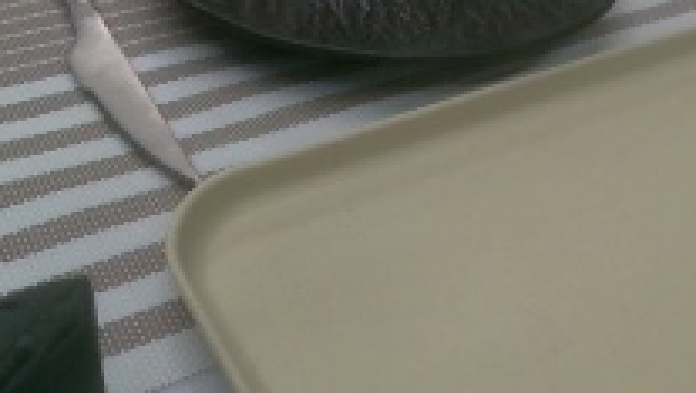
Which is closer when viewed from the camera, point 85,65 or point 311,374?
point 311,374

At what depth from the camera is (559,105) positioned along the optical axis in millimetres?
271

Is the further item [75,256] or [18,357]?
[75,256]

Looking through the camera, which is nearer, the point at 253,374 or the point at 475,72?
the point at 253,374

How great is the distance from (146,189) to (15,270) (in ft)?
0.153

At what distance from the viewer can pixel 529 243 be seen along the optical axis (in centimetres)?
22.1

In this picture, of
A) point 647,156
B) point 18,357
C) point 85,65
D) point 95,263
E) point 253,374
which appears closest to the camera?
point 18,357

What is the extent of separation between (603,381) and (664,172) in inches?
3.77

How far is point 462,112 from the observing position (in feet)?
0.832

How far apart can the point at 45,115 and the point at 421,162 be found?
132 mm

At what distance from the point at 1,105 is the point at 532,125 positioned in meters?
0.188

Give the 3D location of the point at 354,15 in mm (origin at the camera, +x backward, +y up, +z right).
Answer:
(-306, 73, 3)

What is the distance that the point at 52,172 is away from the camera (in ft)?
0.770

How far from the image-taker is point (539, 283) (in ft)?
0.685

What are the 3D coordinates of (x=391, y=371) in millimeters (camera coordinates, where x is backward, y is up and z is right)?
(-183, -45, 11)

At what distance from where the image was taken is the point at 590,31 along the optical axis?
0.320m

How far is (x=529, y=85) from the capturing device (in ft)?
0.873

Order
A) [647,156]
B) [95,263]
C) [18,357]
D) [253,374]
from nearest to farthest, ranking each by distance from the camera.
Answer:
[18,357]
[253,374]
[95,263]
[647,156]

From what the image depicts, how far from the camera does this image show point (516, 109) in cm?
26.4

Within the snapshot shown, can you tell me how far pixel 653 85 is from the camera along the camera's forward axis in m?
0.288

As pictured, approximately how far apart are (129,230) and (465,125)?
0.385 ft

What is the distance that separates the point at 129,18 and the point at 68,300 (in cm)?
24.9

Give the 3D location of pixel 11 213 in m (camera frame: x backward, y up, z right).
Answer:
(-0.220, -0.005, -0.101)
